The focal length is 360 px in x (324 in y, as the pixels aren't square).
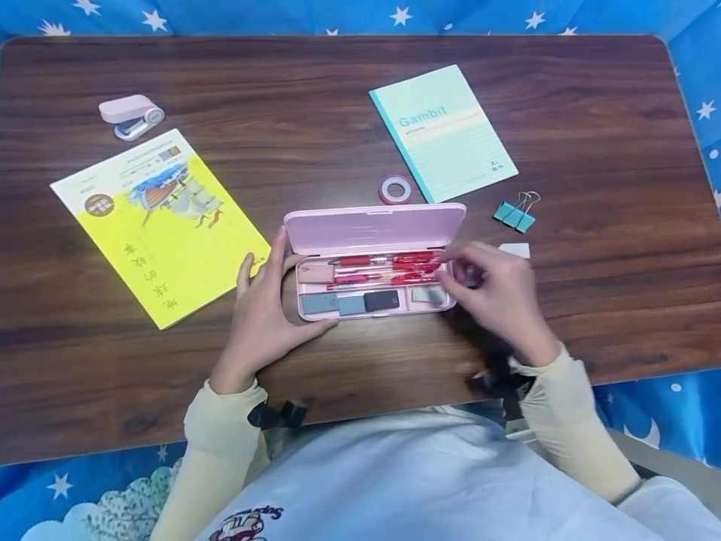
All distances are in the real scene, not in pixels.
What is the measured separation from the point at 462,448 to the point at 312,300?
260mm

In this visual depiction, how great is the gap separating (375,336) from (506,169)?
1.057ft

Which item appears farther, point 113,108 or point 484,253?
point 113,108

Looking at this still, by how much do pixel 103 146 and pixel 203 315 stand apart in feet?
0.926

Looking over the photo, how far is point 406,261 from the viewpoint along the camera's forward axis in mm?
472

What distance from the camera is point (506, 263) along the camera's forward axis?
355mm

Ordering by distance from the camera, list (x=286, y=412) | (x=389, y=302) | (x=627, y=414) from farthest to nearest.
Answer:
1. (x=627, y=414)
2. (x=389, y=302)
3. (x=286, y=412)

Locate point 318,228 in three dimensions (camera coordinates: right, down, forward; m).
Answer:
(-0.051, -0.057, 0.446)

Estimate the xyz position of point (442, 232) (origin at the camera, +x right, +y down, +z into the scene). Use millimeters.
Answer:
(107, -55, 464)

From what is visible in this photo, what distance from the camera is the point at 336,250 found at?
46.5 cm

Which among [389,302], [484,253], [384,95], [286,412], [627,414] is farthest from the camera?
[627,414]

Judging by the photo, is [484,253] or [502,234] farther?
[502,234]

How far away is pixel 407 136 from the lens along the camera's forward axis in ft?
1.669

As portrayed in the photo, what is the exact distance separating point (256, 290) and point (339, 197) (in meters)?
0.183

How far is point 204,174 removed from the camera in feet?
1.587

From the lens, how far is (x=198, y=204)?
47.6 centimetres

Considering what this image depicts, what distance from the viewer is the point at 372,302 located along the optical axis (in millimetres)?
457

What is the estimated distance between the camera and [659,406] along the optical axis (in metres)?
0.614

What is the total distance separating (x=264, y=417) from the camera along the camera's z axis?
0.398m

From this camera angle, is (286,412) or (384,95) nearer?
(286,412)

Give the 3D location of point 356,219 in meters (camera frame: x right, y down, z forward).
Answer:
(-0.004, -0.070, 0.445)

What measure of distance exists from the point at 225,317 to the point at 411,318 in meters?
0.234

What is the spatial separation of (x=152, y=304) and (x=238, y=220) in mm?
152
